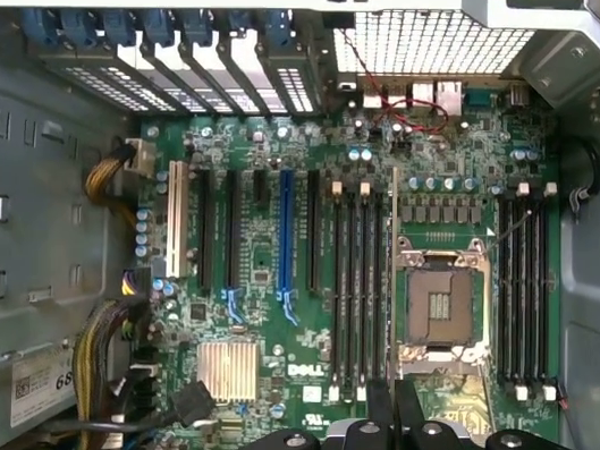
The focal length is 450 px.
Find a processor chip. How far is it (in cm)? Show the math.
Location: (440, 295)
Endpoints: (440, 271), (440, 345)
Span in the image = 345 − 271 = 74 px
Actual span ≈ 5.5 cm
Depth = focal length × actual span / span in the image = 450 × 5.5 / 74 = 33.4 cm
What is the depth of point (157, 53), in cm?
23.8
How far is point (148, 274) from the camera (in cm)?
33.6
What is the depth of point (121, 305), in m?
0.269
